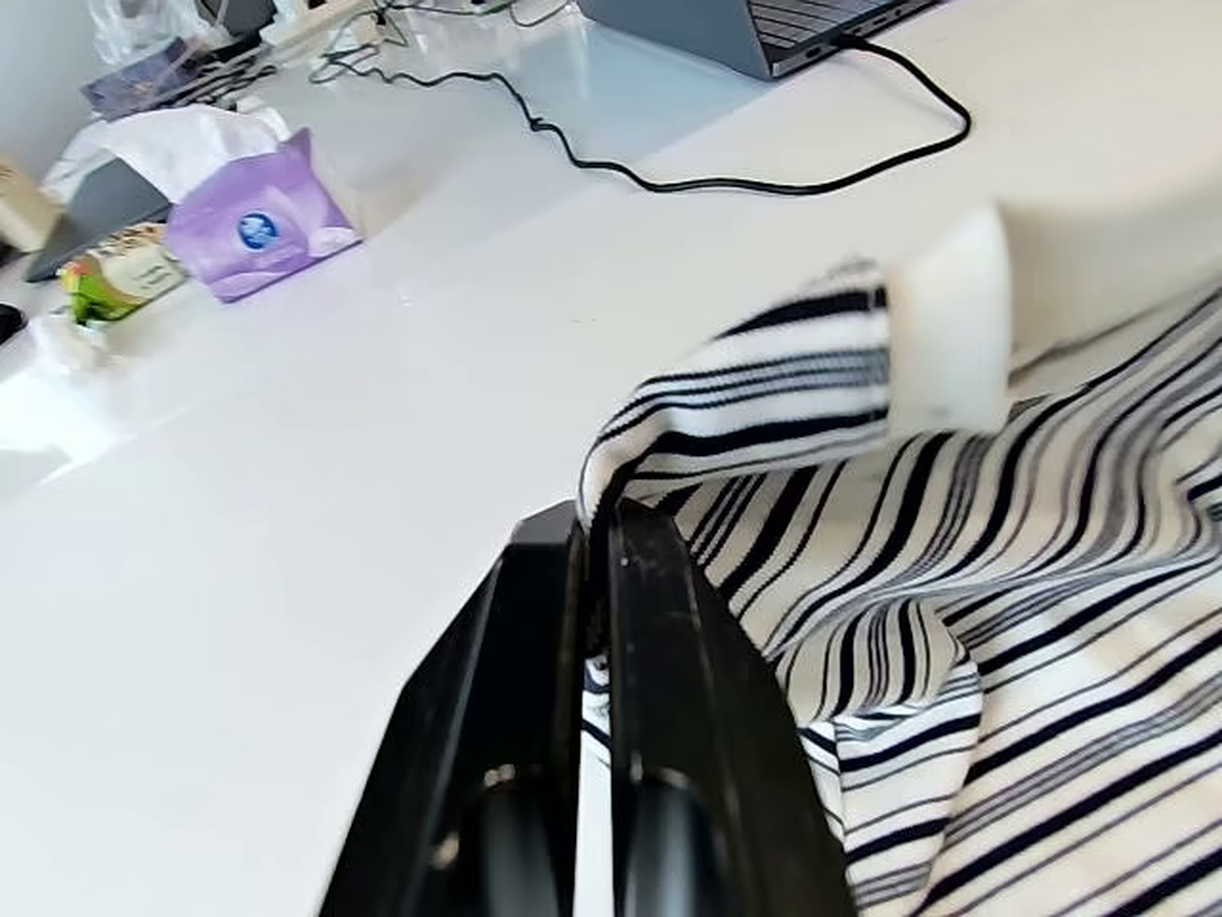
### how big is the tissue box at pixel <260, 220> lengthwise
roughly 0.11 m

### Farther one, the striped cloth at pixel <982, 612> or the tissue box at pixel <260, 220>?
the tissue box

